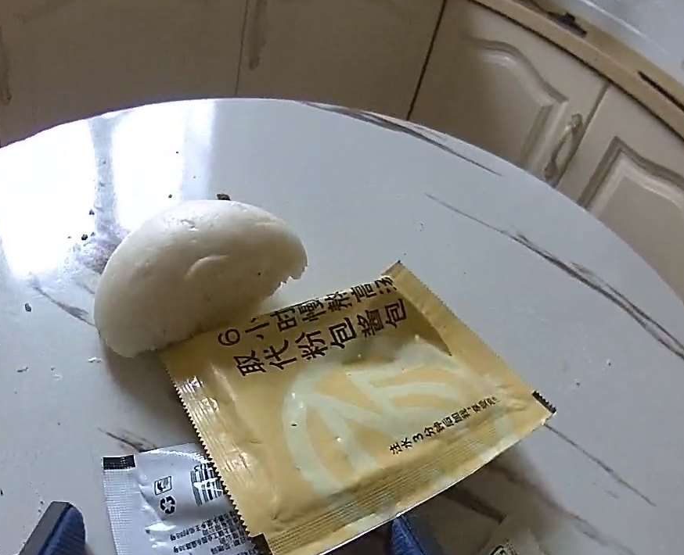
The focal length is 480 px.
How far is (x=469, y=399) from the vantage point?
14.4cm

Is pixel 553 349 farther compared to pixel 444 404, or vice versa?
pixel 553 349

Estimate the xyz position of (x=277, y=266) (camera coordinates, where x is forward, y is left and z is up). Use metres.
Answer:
(0.159, 0.020, 0.004)

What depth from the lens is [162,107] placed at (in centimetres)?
27.0

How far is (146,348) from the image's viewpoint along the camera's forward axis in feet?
0.473

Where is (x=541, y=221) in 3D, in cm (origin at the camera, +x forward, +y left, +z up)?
(27.9, -11.9, 3.8)

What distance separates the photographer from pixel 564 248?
267 mm

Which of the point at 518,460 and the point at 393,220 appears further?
the point at 393,220

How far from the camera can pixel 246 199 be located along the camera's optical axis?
0.216 meters

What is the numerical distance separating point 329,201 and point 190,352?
11.2cm

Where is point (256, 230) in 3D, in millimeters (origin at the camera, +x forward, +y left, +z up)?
(155, 26, 15)

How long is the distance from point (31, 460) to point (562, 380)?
0.192 meters

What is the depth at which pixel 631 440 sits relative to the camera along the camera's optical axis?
6.99 inches

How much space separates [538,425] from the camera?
0.462 ft

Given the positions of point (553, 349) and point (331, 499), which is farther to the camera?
point (553, 349)

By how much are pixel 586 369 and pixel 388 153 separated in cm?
15.7

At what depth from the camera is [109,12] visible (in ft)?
1.879

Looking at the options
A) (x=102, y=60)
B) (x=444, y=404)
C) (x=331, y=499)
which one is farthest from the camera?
(x=102, y=60)

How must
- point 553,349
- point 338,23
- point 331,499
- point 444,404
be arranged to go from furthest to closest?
point 338,23 → point 553,349 → point 444,404 → point 331,499

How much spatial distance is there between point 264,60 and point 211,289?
72.7 centimetres

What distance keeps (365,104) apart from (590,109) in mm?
434

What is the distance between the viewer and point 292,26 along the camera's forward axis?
0.751m

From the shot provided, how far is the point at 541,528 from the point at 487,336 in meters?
0.078
